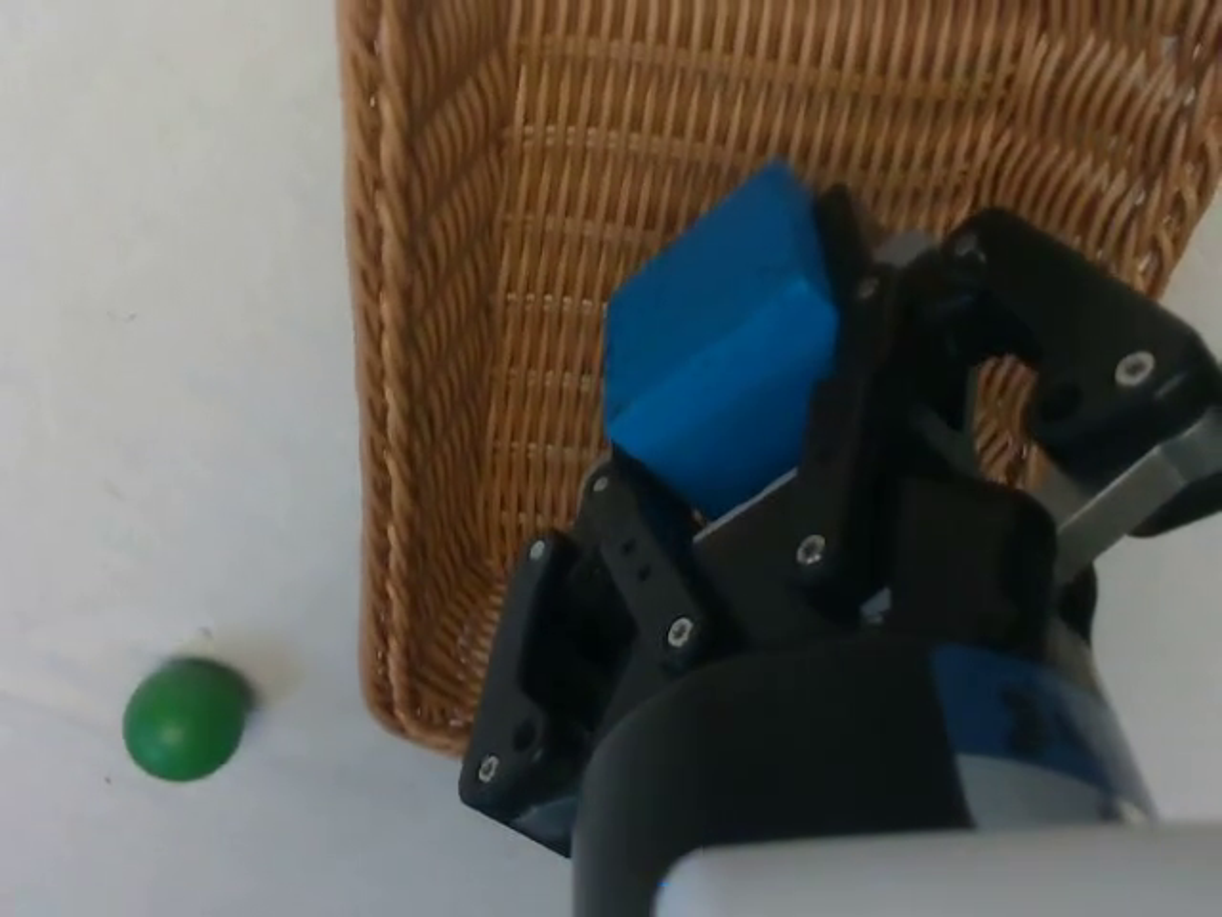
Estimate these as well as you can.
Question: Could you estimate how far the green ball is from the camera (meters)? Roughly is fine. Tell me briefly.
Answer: Somewhere near 0.43 m.

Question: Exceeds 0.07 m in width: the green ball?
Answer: no

